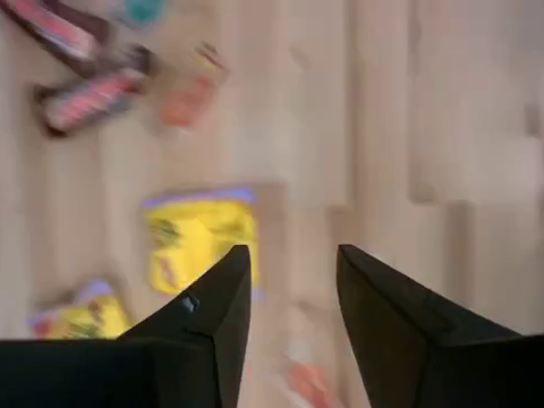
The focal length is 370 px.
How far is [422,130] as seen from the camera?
256mm

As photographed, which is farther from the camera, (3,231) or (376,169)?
(3,231)

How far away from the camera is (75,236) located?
0.278m

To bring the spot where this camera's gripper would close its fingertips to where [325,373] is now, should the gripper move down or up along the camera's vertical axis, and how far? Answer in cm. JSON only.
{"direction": "down", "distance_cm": 11.0}

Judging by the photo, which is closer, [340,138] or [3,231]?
[340,138]

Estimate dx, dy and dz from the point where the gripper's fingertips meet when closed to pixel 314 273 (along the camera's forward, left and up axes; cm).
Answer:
(16.1, -2.2, -3.3)

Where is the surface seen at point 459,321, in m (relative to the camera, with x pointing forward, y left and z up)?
(0.064, -0.033, -0.020)

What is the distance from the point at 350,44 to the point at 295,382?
0.817 ft

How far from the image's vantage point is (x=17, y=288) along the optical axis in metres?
0.285

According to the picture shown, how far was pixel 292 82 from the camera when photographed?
25.7 centimetres

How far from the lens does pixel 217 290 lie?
0.242 ft

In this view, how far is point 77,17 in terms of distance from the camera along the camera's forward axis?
24.5cm

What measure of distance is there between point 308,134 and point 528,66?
154mm

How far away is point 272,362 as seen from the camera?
0.279 meters

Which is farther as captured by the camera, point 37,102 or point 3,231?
point 3,231

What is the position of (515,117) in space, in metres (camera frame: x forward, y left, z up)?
(0.251, -0.166, 0.059)

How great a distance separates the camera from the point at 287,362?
0.914 ft

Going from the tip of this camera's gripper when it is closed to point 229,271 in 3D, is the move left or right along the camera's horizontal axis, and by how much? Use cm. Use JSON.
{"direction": "left", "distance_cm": 1.9}

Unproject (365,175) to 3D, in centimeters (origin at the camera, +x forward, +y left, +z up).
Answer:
(26.1, -6.6, 2.0)

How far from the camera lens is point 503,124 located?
252 millimetres

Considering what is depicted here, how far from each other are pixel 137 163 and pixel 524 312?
0.982ft

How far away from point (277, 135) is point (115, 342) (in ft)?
0.775

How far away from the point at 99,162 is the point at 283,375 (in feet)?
0.695

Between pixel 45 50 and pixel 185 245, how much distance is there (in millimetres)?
167

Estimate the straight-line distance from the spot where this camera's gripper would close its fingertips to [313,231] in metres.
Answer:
0.159
